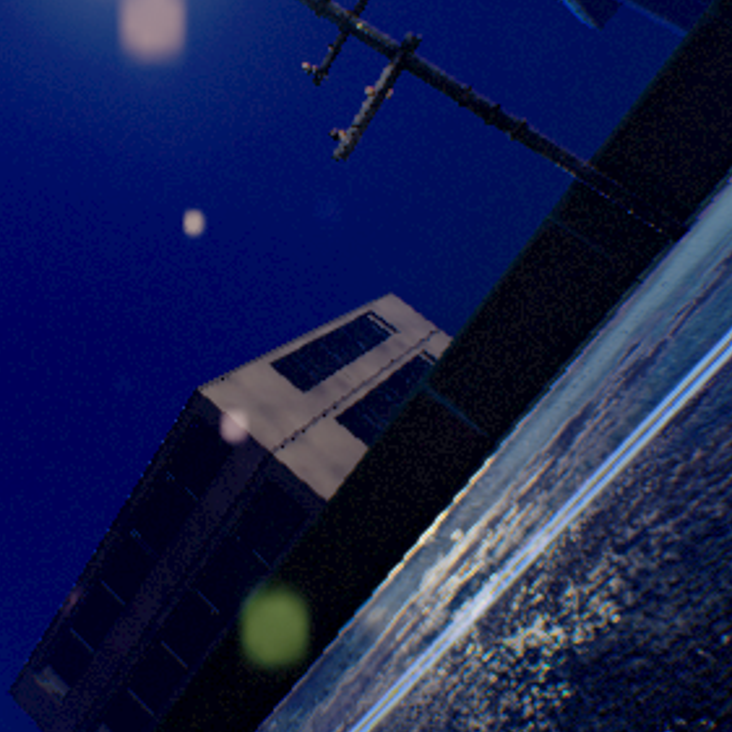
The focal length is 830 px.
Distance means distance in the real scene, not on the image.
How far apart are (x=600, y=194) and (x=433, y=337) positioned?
1222 inches

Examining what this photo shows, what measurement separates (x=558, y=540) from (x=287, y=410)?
24.4 meters

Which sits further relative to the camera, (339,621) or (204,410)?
(204,410)

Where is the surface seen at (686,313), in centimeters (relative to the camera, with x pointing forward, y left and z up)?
(518, -176, 32)

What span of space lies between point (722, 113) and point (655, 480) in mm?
8515

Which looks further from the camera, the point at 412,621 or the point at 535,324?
the point at 535,324

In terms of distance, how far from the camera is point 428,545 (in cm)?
994

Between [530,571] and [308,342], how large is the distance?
29.4 meters

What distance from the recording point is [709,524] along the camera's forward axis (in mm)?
2167

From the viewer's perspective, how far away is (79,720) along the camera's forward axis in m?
30.5

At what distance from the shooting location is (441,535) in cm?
935

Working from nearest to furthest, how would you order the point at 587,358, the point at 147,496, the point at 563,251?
1. the point at 587,358
2. the point at 563,251
3. the point at 147,496

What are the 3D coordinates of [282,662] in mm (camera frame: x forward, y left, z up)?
(14041, 1490, -4845)

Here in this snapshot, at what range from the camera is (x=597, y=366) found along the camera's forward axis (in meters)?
7.70

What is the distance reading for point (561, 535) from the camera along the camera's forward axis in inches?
143

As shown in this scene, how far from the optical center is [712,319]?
14.0ft

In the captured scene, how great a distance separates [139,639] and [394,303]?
20.8m

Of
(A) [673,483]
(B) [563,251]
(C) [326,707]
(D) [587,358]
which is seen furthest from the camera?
(B) [563,251]

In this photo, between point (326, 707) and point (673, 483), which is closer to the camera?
point (673, 483)

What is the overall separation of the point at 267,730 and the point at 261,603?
2.74 m

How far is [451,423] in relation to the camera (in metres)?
12.1

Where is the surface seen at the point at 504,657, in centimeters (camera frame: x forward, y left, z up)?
(296, -42, -95)

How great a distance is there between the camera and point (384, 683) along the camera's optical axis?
16.3ft
